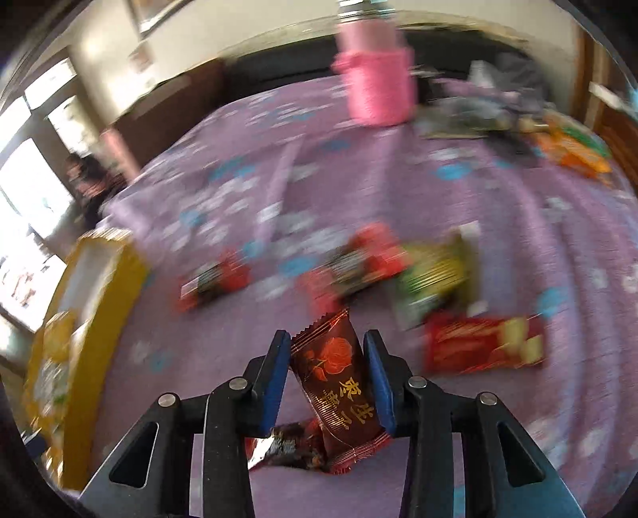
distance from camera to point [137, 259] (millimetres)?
198 millimetres
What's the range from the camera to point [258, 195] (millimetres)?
227 millimetres
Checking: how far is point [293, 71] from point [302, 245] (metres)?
1.40 metres
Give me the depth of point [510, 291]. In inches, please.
5 inches
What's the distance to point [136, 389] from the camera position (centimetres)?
15 centimetres
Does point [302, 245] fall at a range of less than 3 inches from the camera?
no
